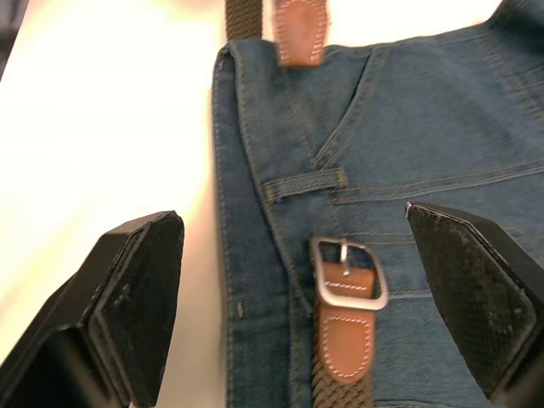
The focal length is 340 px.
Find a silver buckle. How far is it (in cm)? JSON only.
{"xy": [333, 299], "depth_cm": 13.8}
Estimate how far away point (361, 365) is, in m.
0.134
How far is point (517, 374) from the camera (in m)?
0.060
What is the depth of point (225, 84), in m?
0.209
